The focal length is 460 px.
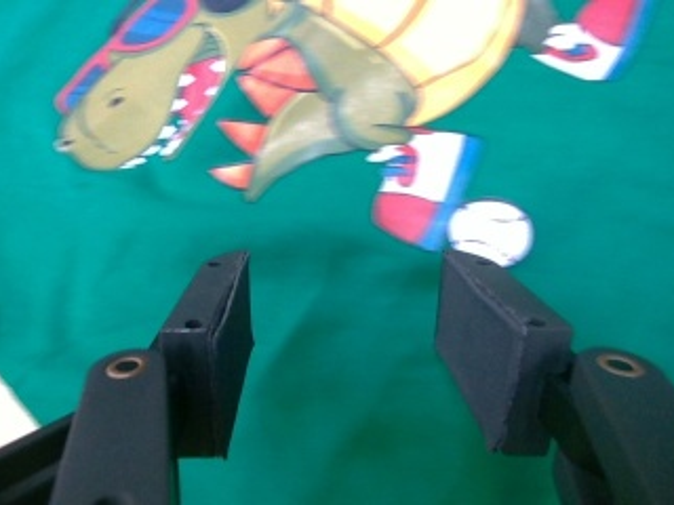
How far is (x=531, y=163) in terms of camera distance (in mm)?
113

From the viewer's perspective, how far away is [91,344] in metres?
0.13

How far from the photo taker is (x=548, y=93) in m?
0.13

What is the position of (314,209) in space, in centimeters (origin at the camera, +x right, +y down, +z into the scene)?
(-0.6, -1.2, 12.2)

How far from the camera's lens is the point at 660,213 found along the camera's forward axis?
0.11m

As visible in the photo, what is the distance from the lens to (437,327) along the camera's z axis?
98mm

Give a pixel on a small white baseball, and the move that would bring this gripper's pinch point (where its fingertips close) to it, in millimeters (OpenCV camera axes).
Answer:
(491, 232), offset (32, -12, -11)

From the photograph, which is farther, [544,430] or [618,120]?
[618,120]

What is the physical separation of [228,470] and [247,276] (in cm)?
4.6

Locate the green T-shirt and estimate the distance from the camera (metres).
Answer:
(306, 419), 0.101 metres

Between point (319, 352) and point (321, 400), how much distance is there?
1.7 centimetres

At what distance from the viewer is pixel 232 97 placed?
0.16 m

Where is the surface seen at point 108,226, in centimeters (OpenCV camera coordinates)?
(-7.7, -0.9, 14.9)

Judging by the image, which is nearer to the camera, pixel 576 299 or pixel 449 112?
pixel 576 299

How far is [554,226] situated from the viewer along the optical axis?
11.2 centimetres

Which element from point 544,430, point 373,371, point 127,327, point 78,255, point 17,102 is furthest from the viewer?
point 17,102

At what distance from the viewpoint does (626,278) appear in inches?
4.34

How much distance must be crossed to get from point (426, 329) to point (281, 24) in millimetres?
127
